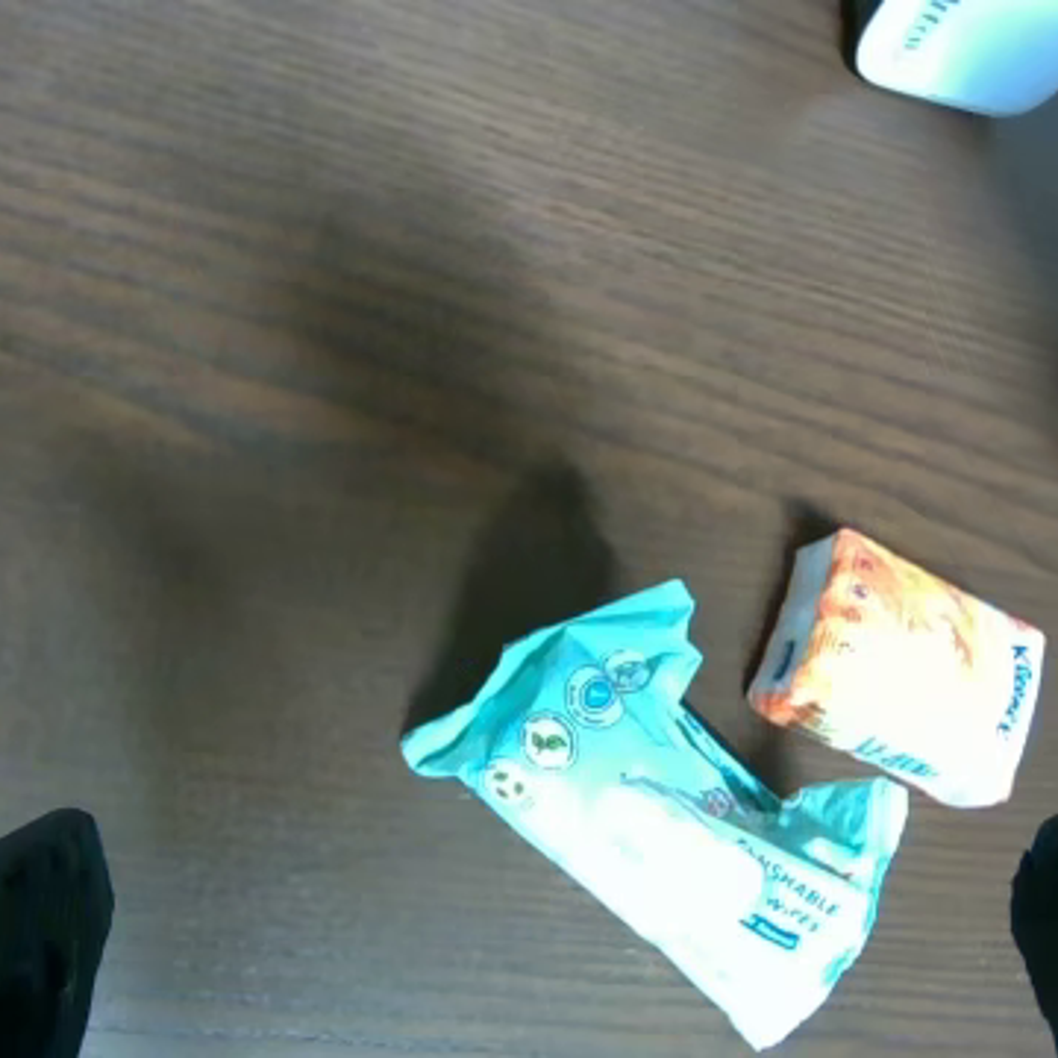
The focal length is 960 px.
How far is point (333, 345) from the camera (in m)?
0.263
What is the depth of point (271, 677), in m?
0.234
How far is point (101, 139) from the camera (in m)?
0.258
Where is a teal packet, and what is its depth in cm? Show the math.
Location: (736, 871)
Endpoints: (510, 646), (865, 936)
Size in the image = √((865 − 510)² + (936 − 646)²) = 458 px
Physical size ≈ 10.6 cm
Distance = focal length × physical size / size in the image = 960 × 10.6 / 458 = 22.2 cm
